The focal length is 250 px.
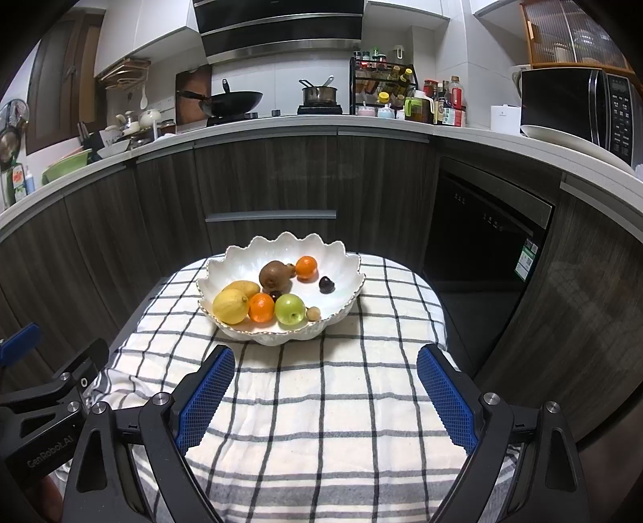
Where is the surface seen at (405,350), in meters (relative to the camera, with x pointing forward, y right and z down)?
(0.350, 0.121, 0.109)

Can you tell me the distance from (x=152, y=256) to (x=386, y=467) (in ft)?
4.51

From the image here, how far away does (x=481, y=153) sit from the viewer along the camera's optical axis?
0.52 meters

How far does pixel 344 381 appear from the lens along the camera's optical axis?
0.31 meters

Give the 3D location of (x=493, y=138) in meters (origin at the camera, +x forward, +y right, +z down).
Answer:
(0.422, 0.404, -0.335)

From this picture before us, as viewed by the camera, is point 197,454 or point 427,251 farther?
point 427,251

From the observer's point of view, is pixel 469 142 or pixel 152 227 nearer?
pixel 469 142

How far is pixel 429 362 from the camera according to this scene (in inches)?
3.86

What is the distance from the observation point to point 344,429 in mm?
251

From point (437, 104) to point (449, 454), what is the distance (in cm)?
123.3

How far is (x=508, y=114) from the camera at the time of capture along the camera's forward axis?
0.57 m

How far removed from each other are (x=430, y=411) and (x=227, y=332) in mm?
289

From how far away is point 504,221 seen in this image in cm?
47.0

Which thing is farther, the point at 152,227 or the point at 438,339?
the point at 152,227

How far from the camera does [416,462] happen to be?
8.13 inches

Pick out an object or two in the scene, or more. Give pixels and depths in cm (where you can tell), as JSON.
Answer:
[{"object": "yellow mango-like fruit", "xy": [244, 286]}, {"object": "white scalloped bowl", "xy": [241, 257], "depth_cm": 49.0}]

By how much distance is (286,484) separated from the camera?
0.623ft

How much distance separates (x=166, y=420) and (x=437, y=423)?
0.30m
